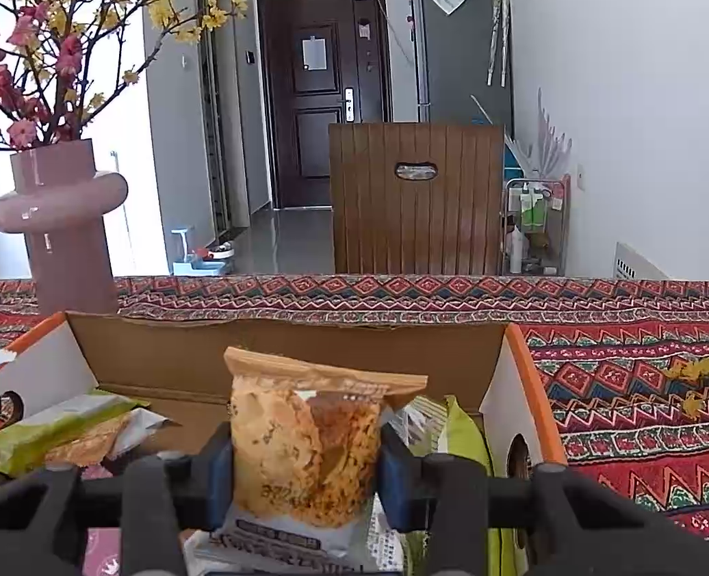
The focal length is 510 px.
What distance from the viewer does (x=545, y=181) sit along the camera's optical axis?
1883 millimetres

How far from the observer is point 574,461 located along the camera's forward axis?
0.277m

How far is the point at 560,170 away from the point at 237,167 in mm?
2537

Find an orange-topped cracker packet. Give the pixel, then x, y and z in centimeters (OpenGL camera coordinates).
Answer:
(311, 450), at (-1.0, -3.8, -11.4)

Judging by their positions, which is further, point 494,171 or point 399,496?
point 494,171

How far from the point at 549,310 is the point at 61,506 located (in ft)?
1.636

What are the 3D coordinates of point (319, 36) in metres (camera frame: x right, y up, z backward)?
(-0.272, 2.258, -4.170)

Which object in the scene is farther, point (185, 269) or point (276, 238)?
point (276, 238)

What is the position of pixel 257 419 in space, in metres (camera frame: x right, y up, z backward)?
(-0.023, -0.032, -0.119)

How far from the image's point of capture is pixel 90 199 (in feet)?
1.403

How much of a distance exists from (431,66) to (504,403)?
9.263 feet

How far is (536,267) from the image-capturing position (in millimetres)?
1965

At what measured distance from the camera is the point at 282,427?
11.7 centimetres

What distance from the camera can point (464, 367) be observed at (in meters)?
0.313

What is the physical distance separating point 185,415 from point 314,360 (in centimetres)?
10.0

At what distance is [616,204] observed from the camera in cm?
138.3

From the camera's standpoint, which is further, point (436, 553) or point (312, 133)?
point (312, 133)

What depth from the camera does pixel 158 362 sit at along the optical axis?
0.344 meters

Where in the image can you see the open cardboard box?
(292, 348)
